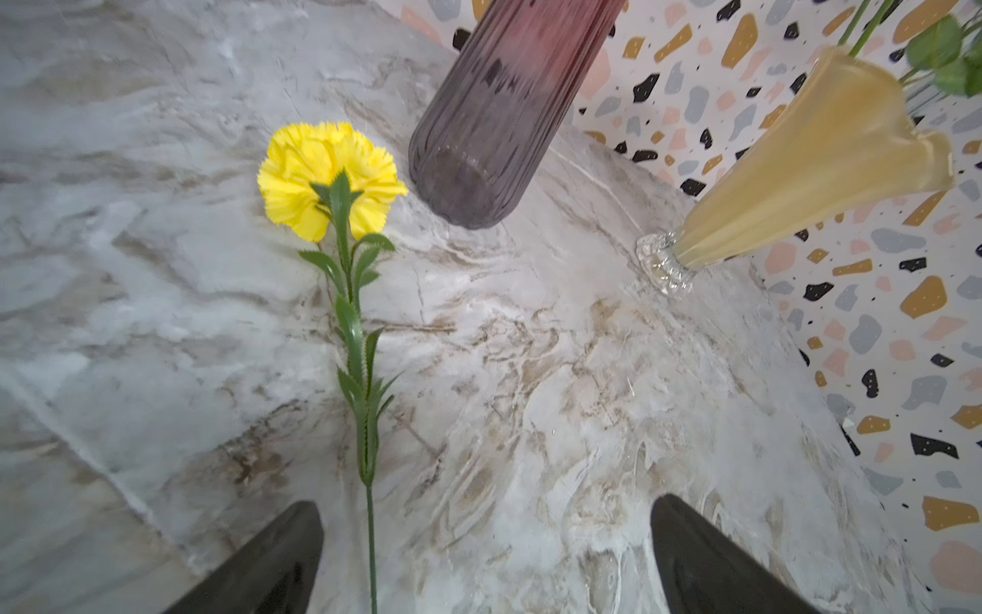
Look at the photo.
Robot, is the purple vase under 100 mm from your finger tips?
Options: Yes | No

No

